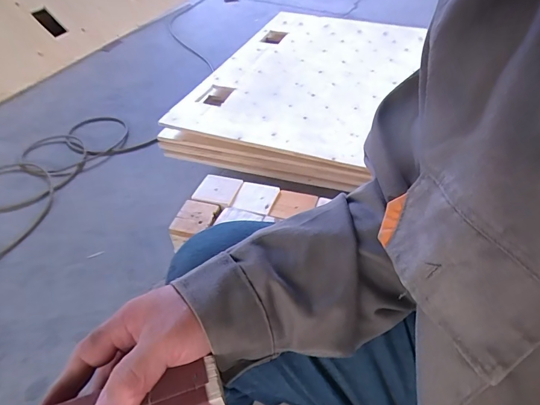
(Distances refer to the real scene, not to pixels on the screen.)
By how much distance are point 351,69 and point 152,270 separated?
1045mm

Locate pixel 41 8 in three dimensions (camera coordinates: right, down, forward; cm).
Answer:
(-106.1, -90.3, 176.3)

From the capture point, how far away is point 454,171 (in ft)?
0.69

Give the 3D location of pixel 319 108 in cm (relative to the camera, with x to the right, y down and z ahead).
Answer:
(16.4, -30.9, 118.8)

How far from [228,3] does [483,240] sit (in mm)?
2843

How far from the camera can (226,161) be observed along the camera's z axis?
1126mm

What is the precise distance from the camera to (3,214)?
1.15 meters

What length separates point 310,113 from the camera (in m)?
1.18

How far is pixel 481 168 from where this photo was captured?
0.623ft

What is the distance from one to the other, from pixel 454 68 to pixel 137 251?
3.257ft

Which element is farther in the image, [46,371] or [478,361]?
[46,371]

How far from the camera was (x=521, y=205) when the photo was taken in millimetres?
183

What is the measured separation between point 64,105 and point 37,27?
21.32 inches

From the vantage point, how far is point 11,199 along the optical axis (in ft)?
3.90

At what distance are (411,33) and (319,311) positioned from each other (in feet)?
5.49

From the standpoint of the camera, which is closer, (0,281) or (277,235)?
(277,235)

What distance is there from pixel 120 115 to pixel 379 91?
1.04 metres

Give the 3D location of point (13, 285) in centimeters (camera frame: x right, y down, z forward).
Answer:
(-65.6, 21.5, 97.7)

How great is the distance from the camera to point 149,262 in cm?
102.6

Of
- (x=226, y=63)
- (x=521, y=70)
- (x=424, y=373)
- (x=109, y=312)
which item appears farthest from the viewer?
(x=226, y=63)

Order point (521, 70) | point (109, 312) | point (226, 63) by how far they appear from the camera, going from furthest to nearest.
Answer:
1. point (226, 63)
2. point (109, 312)
3. point (521, 70)

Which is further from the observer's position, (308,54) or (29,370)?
(308,54)

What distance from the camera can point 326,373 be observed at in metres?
0.36
